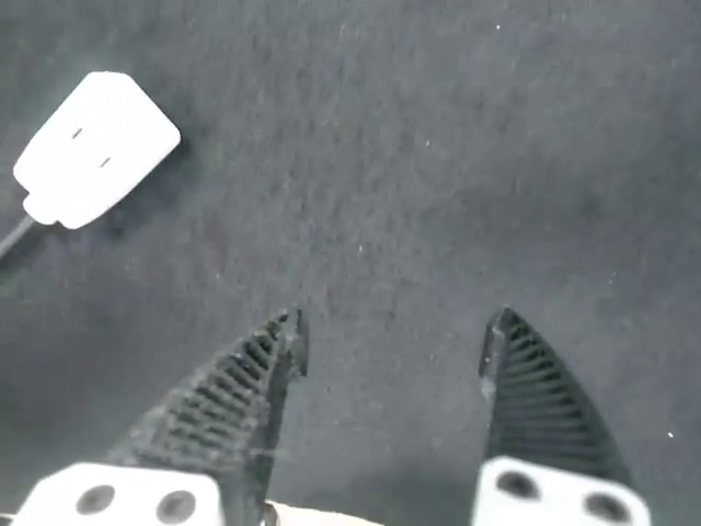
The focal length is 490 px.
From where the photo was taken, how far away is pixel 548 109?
17.0cm

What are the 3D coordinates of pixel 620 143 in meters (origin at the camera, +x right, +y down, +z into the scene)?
(0.091, -0.042, 0.173)

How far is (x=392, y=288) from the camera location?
189mm

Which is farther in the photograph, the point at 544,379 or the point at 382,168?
the point at 382,168

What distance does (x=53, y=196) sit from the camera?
0.162 m

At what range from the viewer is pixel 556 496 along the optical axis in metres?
0.072

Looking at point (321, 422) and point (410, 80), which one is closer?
point (410, 80)

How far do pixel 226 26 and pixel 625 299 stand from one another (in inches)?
6.85

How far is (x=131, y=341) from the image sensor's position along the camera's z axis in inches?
7.75

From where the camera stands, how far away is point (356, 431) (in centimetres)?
20.7

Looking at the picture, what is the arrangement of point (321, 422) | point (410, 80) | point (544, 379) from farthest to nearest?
point (321, 422) → point (410, 80) → point (544, 379)

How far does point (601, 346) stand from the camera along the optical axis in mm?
194

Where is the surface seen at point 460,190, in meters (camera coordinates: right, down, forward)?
(0.036, -0.026, 0.178)

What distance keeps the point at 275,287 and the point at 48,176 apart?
0.273ft

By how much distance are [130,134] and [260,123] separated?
42mm

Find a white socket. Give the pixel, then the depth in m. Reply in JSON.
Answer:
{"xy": [96, 149], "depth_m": 0.159}

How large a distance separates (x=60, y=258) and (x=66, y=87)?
2.45 inches

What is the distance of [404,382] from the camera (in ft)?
0.656
